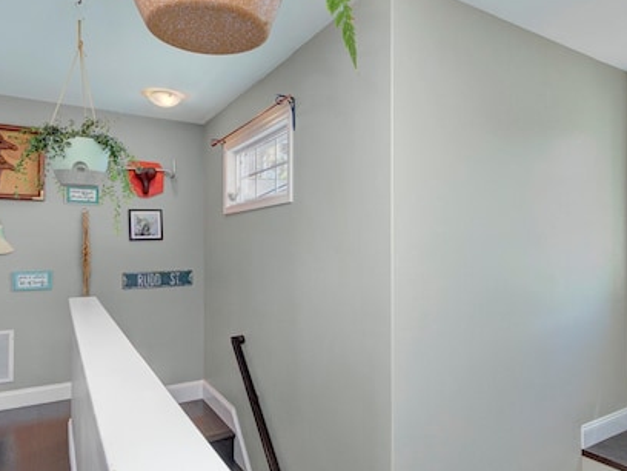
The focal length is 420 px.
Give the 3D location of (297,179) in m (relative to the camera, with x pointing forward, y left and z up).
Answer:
(2.38, 0.08, 0.31)

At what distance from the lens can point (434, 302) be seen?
1.76 metres

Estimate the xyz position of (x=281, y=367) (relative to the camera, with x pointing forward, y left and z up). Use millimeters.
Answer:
(2545, 177, -780)

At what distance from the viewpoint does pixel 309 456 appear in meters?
2.24

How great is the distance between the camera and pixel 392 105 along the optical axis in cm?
168

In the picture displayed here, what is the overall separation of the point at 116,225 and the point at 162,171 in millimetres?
600

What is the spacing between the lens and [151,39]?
2389mm

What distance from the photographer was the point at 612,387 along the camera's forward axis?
2.39m

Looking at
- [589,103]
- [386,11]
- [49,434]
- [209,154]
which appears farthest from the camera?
[209,154]

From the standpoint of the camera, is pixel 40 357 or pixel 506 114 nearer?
pixel 506 114

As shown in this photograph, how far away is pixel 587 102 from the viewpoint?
7.57 ft

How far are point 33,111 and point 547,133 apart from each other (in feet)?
12.0

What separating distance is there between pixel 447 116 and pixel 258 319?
5.91 ft

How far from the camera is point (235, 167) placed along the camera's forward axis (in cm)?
347

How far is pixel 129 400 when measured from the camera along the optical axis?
3.48ft

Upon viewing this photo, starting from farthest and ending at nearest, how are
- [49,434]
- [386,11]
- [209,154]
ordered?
[209,154], [49,434], [386,11]

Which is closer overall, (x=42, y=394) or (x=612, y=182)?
(x=612, y=182)

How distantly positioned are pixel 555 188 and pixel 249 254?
199 centimetres

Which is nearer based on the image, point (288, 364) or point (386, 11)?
point (386, 11)

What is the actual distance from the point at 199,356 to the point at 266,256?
5.67ft

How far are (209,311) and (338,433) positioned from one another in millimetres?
2149

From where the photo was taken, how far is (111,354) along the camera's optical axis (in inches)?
59.1

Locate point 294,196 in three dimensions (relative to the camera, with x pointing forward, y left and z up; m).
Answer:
(2.41, 0.10, 0.22)
